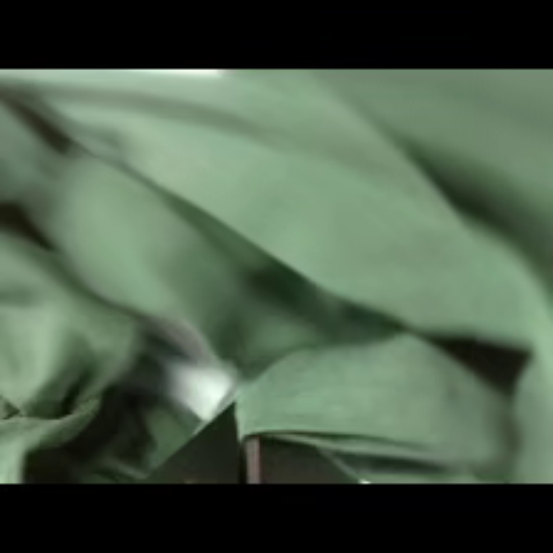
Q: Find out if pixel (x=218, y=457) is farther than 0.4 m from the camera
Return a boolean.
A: false
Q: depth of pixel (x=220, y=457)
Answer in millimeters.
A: 146 mm from the camera.
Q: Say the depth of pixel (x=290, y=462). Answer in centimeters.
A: The camera is 14.2 cm from pixel (x=290, y=462).
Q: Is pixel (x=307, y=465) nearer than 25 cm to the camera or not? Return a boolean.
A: true
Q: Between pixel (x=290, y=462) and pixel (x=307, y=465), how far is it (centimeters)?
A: ~0.4 cm
